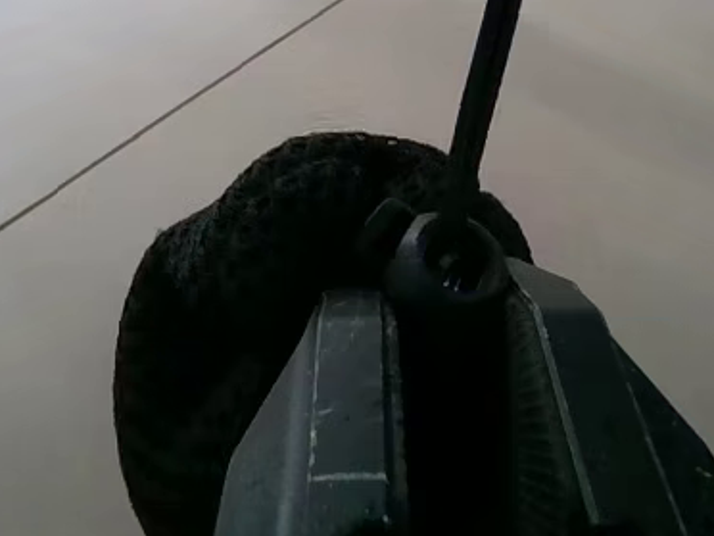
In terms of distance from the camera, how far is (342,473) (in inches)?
2.43

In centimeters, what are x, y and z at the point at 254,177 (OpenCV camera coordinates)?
(-1.3, -1.2, 9.9)

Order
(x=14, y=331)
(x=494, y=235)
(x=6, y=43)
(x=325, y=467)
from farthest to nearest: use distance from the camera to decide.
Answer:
(x=6, y=43) → (x=14, y=331) → (x=494, y=235) → (x=325, y=467)

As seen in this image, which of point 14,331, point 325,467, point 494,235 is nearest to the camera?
point 325,467

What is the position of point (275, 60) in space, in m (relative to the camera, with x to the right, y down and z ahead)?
(-0.034, -0.086, 0.311)

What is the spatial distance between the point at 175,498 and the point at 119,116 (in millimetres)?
187

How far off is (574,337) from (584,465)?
0.016 meters

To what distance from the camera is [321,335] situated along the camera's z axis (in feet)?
0.254

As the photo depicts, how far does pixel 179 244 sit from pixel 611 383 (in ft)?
0.200

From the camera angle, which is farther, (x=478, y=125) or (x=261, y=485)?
(x=478, y=125)

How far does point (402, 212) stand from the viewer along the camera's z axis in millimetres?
93

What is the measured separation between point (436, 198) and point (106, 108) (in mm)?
200

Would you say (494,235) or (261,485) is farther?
(494,235)

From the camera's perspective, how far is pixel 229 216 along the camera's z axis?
0.099 meters

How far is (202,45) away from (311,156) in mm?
228

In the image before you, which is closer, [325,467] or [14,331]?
[325,467]

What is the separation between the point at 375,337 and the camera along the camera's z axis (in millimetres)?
77

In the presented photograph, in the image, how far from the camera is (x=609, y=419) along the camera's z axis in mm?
66

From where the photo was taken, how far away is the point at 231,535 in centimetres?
6.2

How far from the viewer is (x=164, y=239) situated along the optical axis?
0.358 ft

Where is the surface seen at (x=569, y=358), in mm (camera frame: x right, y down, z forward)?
(20, 9, 72)

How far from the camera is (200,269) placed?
9.9cm

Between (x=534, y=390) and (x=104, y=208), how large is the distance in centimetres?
19.0
